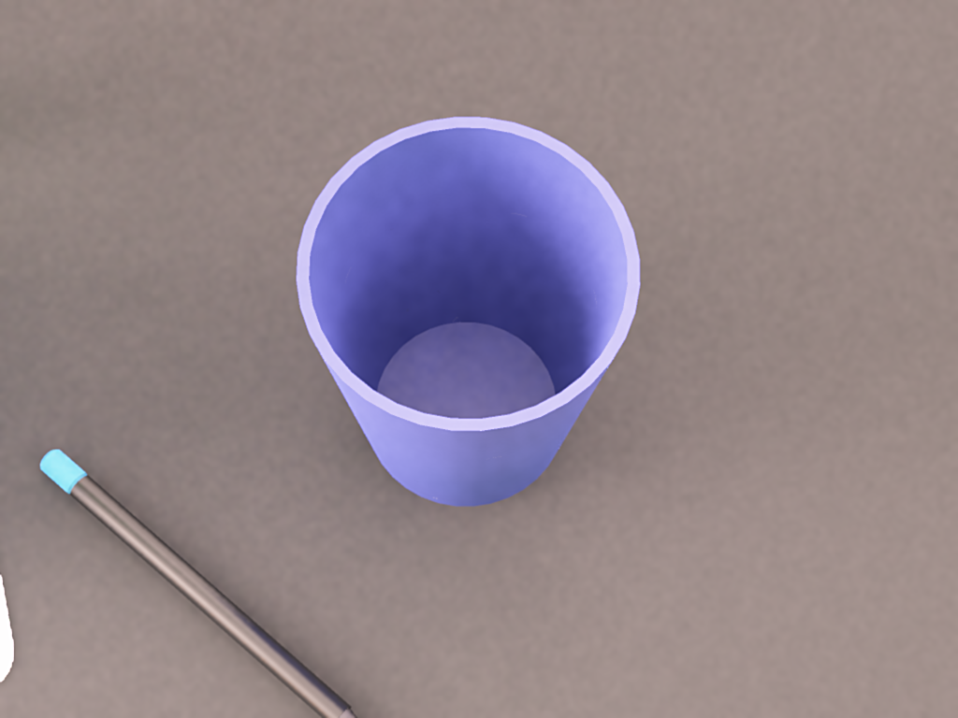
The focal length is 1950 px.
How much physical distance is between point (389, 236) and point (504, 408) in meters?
0.073

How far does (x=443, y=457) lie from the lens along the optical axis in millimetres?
499

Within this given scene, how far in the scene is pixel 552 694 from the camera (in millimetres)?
546

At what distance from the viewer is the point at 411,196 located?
51.7 cm

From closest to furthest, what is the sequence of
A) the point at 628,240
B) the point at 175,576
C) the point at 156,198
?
the point at 628,240 → the point at 175,576 → the point at 156,198

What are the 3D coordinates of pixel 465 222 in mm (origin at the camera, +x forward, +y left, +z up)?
(534, 4, 37)

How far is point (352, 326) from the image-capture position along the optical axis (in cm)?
53.4

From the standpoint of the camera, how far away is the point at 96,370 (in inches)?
22.82

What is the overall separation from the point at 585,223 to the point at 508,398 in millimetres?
85

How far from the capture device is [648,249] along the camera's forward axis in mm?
596

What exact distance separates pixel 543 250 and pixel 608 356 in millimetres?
68

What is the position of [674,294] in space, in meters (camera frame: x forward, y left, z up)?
(0.591, -0.059, 0.019)

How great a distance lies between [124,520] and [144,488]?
15 mm

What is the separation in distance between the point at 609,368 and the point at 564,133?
0.080m

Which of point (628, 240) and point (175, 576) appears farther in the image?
point (175, 576)

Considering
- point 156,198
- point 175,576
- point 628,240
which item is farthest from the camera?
point 156,198

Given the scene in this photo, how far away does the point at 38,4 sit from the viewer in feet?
2.050

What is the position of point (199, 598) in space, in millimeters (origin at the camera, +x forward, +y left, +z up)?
(548, 78, -67)

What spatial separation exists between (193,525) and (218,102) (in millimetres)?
138

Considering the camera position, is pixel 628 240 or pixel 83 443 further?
pixel 83 443

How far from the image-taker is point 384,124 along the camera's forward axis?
2.004 feet

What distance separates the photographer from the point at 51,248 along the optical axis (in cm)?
59.4
